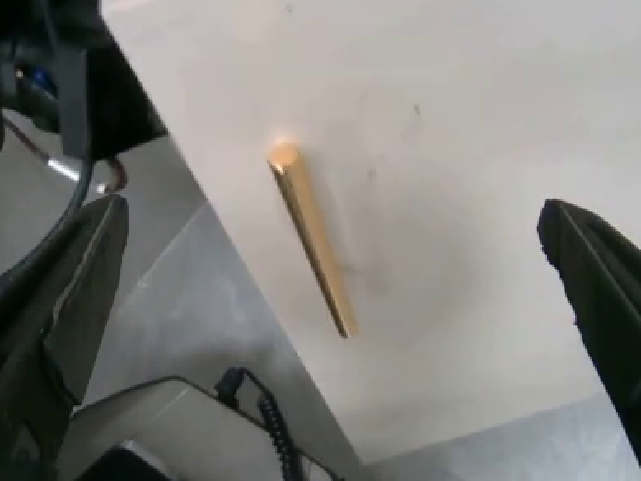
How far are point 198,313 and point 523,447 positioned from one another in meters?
0.566

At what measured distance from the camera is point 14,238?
2.622ft

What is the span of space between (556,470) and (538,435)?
0.047 metres

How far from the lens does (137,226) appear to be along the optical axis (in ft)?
3.291

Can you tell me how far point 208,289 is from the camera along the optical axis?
3.292ft

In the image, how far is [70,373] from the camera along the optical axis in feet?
0.292

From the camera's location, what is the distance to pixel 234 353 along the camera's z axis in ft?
3.040

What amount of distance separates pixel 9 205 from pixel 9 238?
0.177 ft

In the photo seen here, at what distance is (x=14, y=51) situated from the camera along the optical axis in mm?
238

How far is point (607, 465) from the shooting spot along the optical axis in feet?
2.430

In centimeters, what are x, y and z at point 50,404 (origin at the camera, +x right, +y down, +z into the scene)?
(-4.3, 2.6, 8.5)

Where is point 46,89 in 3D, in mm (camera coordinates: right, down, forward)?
(-124, -68, 238)

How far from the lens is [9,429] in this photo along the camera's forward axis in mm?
73

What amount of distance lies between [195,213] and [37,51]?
87.6 cm

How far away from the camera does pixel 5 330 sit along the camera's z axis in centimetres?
8.3

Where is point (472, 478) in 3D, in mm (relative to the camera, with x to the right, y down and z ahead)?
(208, 328, 762)

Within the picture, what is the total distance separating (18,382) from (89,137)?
0.179 m

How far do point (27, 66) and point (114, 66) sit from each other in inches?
1.80
